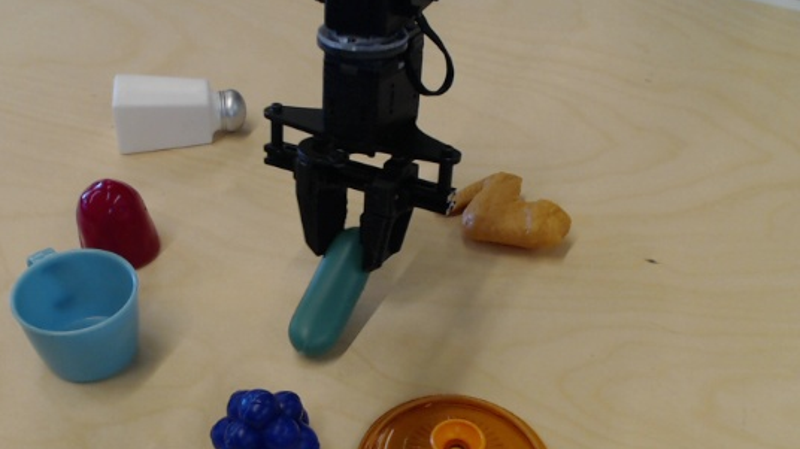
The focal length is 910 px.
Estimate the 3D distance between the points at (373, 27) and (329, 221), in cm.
10.7
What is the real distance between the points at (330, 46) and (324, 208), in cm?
8.8
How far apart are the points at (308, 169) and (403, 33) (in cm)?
7.6
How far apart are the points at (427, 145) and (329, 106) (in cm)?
4.8
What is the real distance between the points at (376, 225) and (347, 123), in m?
0.050
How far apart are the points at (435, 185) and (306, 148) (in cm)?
6.6
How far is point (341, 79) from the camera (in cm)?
39.9
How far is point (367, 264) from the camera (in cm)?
44.2
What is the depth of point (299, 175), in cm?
43.5
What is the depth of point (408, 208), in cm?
43.3
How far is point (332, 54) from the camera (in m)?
0.385
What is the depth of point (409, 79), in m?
0.419
